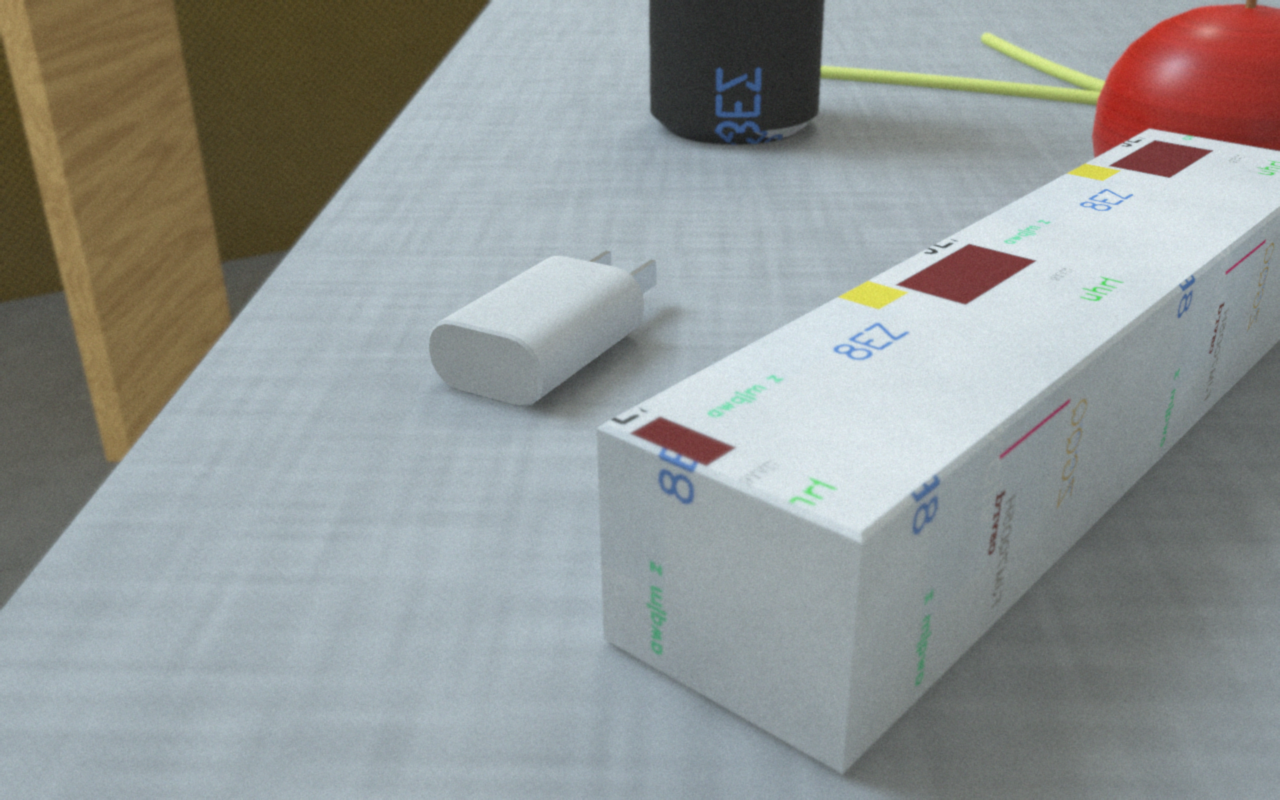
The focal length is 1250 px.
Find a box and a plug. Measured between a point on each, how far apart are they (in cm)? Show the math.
Box: at (932, 439), depth ≈ 16.7 cm
Plug: at (539, 327), depth ≈ 25.6 cm
Gap in the image plane ≈ 6.3 cm
Depth gap = 25.6 − 16.7 = 8.9 cm
Total distance = √(gap in the image plane² + depth gap²) = √(6.3² + 8.9²) = 10.9 cm
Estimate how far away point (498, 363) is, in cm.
25.6
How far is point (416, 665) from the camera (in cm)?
18.6
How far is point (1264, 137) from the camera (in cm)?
29.7
